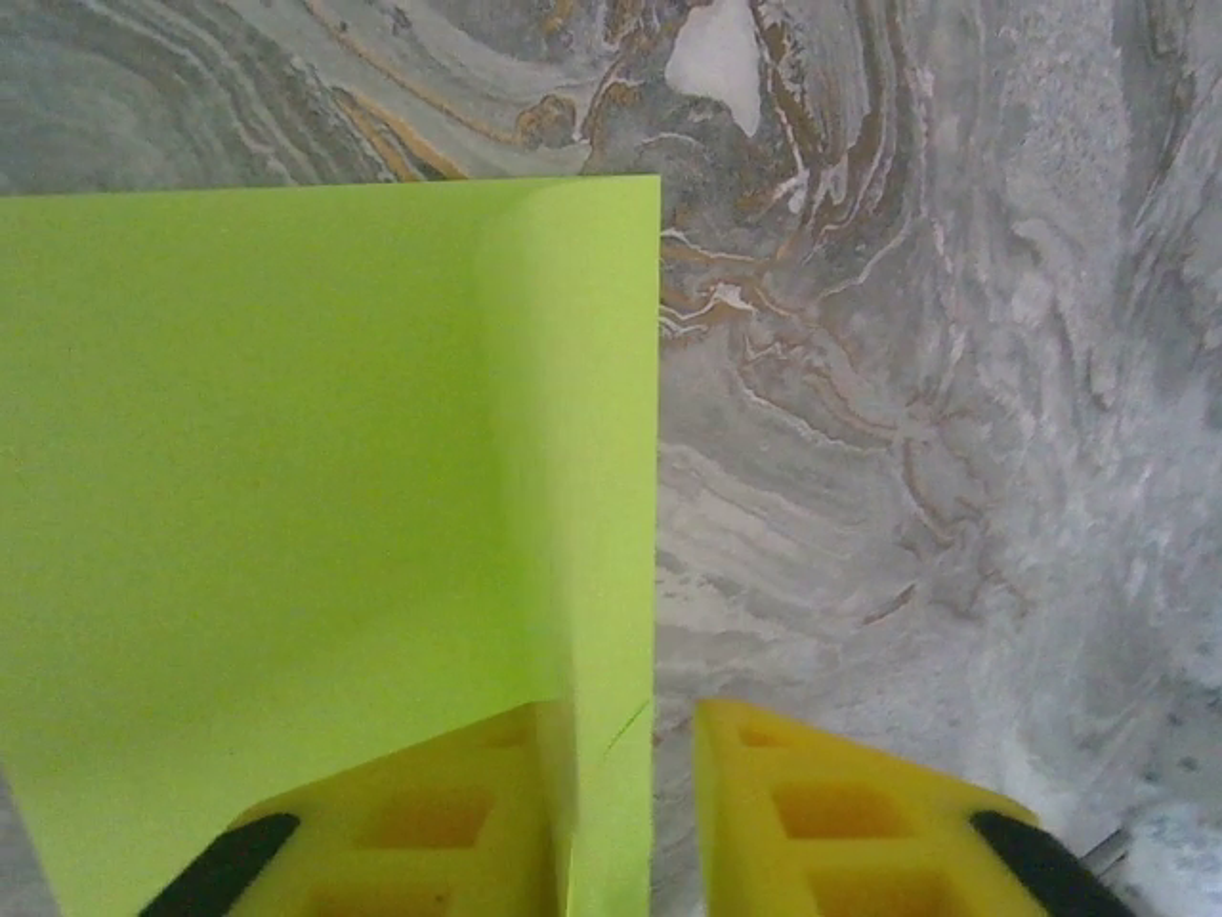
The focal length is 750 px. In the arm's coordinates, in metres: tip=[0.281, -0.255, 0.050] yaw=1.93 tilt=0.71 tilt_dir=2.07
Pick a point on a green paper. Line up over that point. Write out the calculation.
Green paper: at (329, 434)
Going straight down, the gripper lands at: (489, 626)
Gap right in the picture ≈ -0.020 m
Gap up in the picture ≈ 0.037 m
Picture right, in the arm's axes = (cos(yaw), sin(yaw)) = (cos(1.93), sin(1.93)) = (-0.352, 0.936)
Picture up, in the arm's axes = (-sin(yaw), cos(yaw)) = (-0.936, -0.352)
Move = gap right · picture right + gap up · picture up = -0.020 · (-0.352, 0.936) + 0.037 · (-0.936, -0.352) = (-0.028, -0.032) m
New position = tip + move = (0.281, -0.255) + (-0.028, -0.032) = (0.253, -0.287) m
Length of the move = √((-0.028)² + (-0.032)²) = 0.043 m
Already lined up (within 0.02 m)? 0.043 ≥ 0.02, so no
